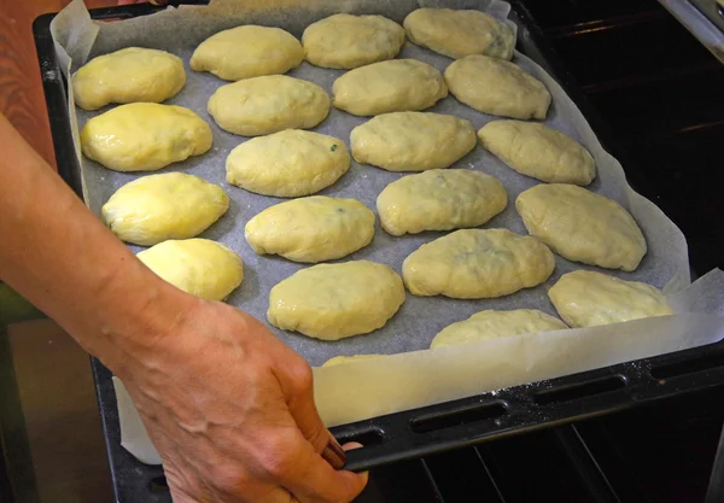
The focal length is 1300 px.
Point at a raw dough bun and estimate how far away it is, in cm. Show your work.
Pixel: (477, 264)
Edges: (402, 272), (553, 258)
Size in pixels = sqrt((553 - 402)^2 + (272 - 258)^2) = 152 px
True size ≈ 10.8 cm
Distance = focal length * true size / size in pixels = 1300 * 10.8 / 152 = 92.4 cm
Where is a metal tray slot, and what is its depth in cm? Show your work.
Pixel: (457, 416)
Edges: (410, 426), (507, 407)
Size in pixels = sqrt((507 - 410)^2 + (426 - 407)^2) = 99 px
True size ≈ 5.8 cm
Distance = focal length * true size / size in pixels = 1300 * 5.8 / 99 = 76.2 cm
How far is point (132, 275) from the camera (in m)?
0.644
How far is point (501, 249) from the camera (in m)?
0.941
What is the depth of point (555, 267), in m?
0.956
